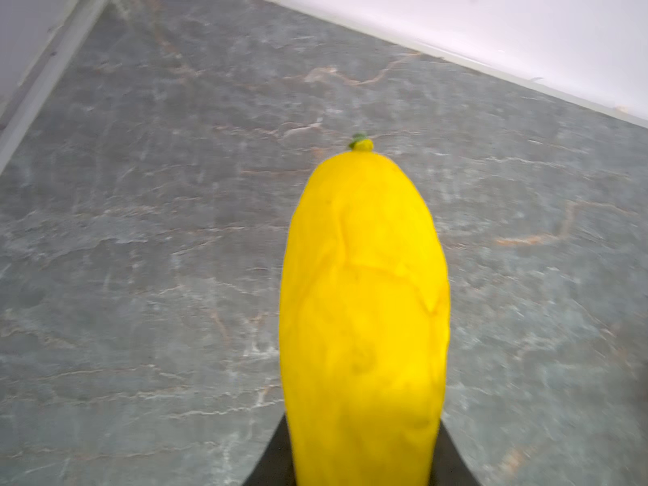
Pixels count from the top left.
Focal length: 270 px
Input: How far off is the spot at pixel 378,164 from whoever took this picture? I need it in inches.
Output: 2.8 in
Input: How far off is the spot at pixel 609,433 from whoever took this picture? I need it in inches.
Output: 8.3 in
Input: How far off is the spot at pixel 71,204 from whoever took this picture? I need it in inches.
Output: 8.9 in
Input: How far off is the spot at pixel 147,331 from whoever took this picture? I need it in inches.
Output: 8.2 in
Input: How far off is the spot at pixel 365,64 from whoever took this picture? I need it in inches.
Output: 11.3 in
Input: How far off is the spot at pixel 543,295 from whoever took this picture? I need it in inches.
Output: 9.3 in
